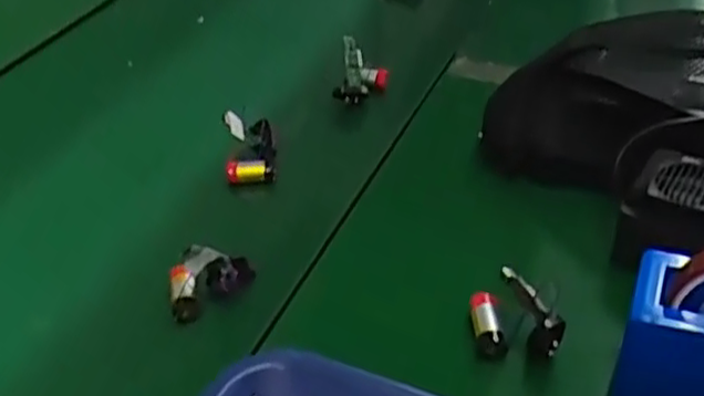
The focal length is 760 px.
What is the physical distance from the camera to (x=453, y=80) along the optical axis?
0.669 m

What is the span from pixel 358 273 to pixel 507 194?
4.68 inches

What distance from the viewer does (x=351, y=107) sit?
0.644m

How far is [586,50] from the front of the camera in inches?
21.18

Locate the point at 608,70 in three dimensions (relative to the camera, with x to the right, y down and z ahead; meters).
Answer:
(0.193, -0.096, 0.569)

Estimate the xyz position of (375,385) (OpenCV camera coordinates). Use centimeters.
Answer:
(1.2, 9.3, 37.4)

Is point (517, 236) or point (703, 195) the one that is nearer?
point (703, 195)

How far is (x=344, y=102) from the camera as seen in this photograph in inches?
25.13

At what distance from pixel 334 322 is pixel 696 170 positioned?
26.9cm

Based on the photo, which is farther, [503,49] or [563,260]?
[503,49]

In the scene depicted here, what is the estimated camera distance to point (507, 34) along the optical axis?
2.514 ft

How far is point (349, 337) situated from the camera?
56.8 cm

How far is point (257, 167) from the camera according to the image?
1.822 ft

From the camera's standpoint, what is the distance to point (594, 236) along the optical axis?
512mm

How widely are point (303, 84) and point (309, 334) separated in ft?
0.684

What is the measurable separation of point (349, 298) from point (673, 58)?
28.5 centimetres

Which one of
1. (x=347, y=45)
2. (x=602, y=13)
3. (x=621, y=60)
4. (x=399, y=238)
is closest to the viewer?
(x=399, y=238)

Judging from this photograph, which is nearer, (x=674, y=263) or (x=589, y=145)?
(x=674, y=263)

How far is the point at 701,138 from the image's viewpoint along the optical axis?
0.458 meters

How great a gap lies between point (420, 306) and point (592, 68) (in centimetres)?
22.6

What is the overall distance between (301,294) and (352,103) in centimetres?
18.0

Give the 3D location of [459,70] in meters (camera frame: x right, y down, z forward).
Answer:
(0.095, -0.113, 0.665)

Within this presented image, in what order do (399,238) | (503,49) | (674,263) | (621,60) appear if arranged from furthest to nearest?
(503,49)
(621,60)
(399,238)
(674,263)
